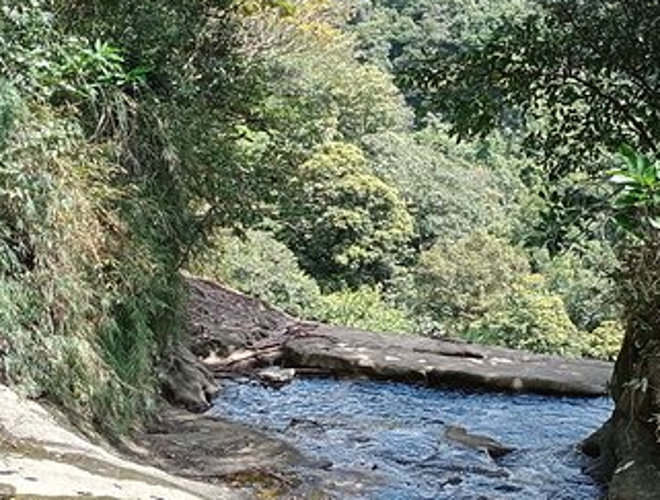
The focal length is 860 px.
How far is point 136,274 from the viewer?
6915 mm

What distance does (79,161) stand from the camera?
6425 mm

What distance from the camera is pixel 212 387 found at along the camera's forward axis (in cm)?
988

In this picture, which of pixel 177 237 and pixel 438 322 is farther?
pixel 438 322

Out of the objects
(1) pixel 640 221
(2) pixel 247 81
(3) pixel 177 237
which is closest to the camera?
(1) pixel 640 221

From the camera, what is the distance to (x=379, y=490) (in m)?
5.84

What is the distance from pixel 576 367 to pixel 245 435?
18.5ft

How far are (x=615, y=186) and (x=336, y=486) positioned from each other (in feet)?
8.91

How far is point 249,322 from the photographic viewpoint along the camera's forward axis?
13.5 meters

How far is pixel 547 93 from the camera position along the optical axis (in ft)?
19.2

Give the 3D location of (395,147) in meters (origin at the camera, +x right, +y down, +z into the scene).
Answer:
(1.76, -2.71, 22.84)

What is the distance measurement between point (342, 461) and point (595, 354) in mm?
11332

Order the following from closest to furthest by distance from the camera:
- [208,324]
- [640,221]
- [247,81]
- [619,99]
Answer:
1. [640,221]
2. [619,99]
3. [247,81]
4. [208,324]

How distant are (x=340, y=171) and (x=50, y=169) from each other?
47.0 ft

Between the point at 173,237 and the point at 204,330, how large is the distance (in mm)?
4593

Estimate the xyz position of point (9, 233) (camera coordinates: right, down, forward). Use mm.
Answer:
(-2083, -103, 5874)

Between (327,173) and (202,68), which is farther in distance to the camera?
(327,173)

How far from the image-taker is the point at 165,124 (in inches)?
302

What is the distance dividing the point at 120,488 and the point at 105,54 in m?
3.21

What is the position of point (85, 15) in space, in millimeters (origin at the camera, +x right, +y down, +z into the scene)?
(-2046, -1972, 7566)

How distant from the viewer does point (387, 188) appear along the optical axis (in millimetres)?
20613

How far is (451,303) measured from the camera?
1893 cm

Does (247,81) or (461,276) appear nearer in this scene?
(247,81)
